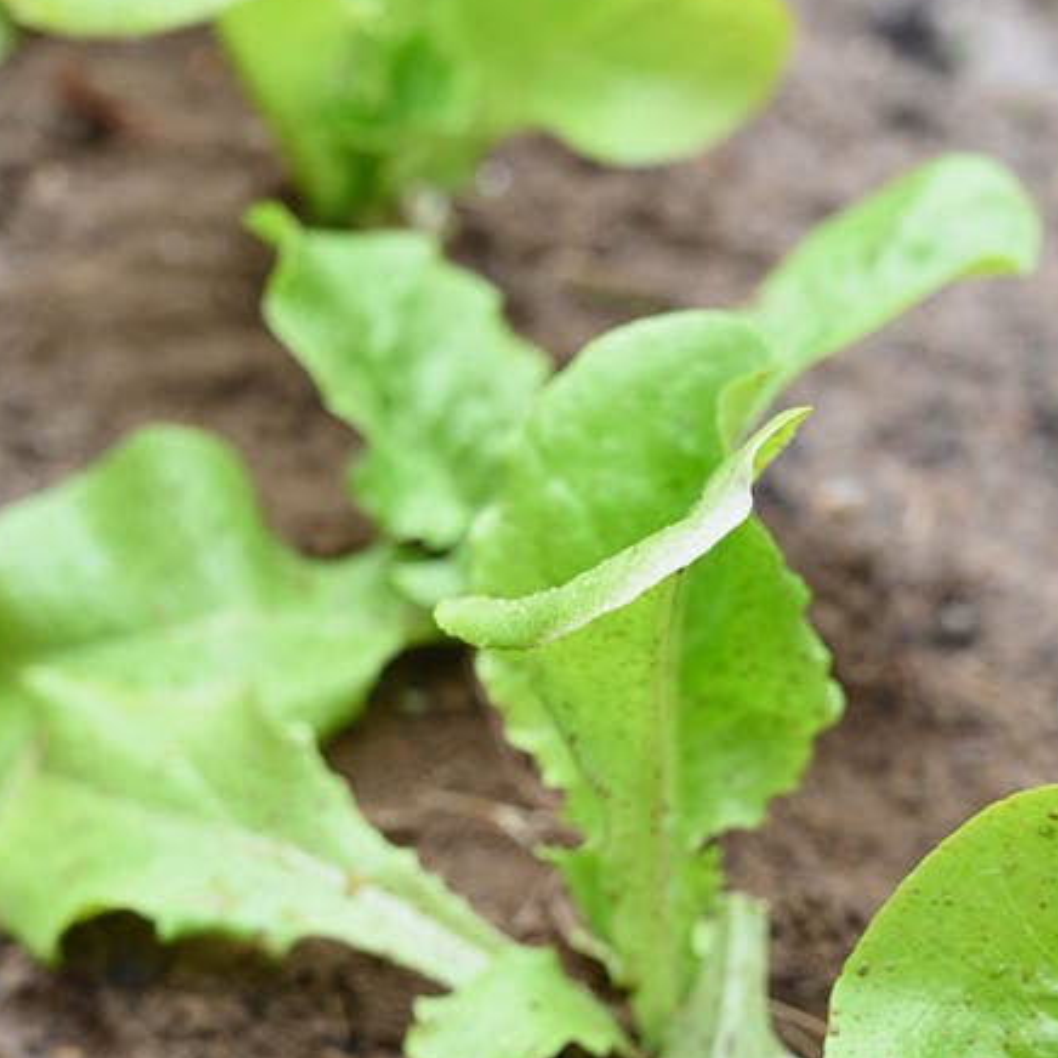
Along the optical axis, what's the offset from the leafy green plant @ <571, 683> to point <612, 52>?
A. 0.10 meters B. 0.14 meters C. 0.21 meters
B
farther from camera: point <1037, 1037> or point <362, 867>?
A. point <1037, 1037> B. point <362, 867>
B
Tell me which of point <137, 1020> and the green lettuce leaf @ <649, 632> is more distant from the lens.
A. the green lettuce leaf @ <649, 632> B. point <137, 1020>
B
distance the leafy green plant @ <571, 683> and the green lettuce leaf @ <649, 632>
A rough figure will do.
0.02 meters
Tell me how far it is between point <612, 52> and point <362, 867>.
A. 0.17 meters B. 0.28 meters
A
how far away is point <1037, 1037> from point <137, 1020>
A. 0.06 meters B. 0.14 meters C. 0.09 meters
B
